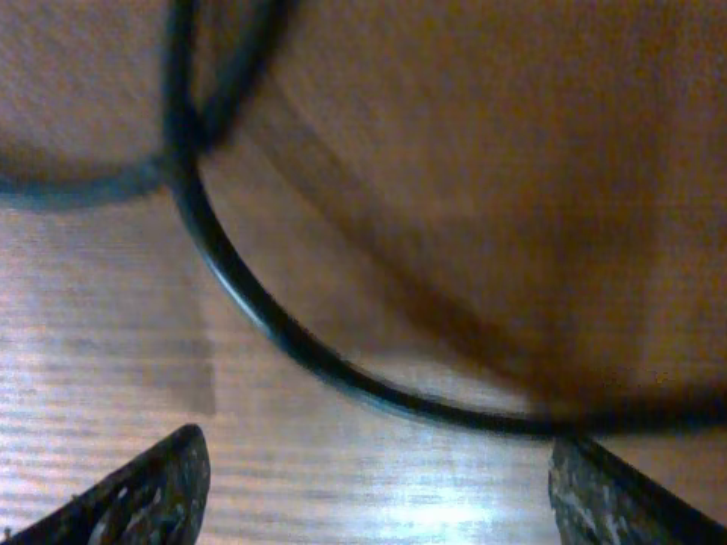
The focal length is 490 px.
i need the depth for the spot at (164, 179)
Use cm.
~9.9 cm
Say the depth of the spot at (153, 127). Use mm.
~98 mm
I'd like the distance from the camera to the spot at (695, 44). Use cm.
~8.8 cm
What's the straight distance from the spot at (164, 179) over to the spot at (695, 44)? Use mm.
~105 mm
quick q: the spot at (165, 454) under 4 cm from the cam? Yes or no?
no
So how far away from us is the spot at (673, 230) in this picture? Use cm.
~9.4 cm
